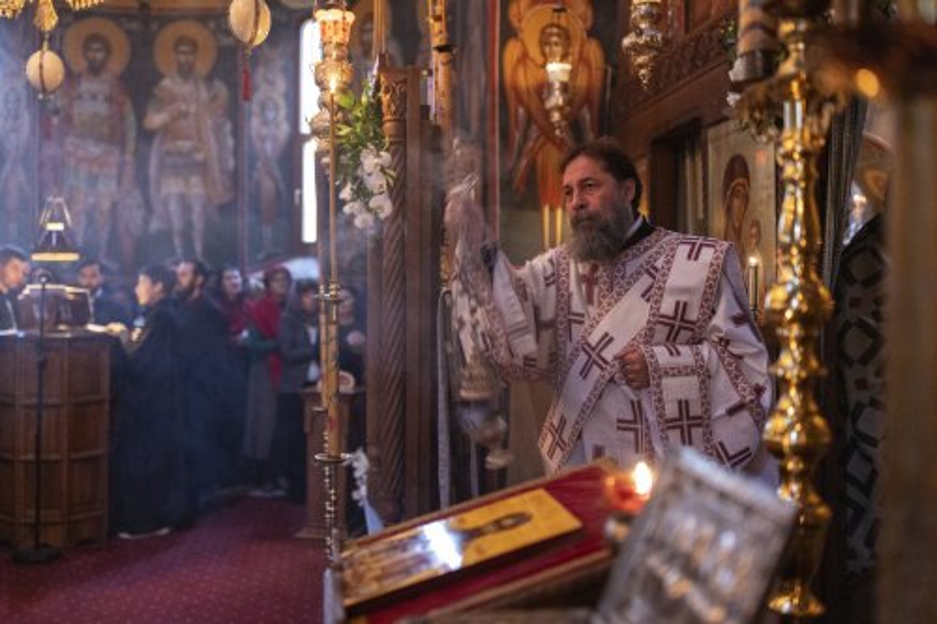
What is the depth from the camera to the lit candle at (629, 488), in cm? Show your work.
Opposite edges: (634, 463), (634, 515)
Real span across the view ≈ 6.9 cm
Apparent span = 515 - 463 = 52 px
Focal length ≈ 1090 px
Distance = focal length * real span / apparent span = 1090 * 6.9 / 52 = 144.6 cm
